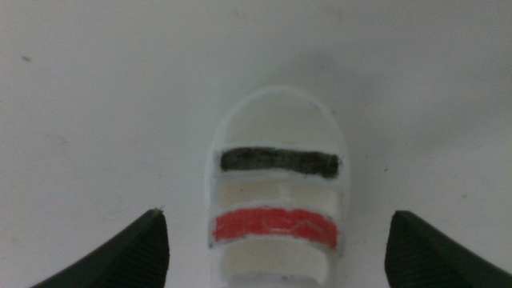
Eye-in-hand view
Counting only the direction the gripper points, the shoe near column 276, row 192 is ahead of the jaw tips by 1.4 cm.
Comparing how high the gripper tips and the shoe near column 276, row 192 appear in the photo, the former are lower.
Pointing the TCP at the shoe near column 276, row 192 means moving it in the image up.
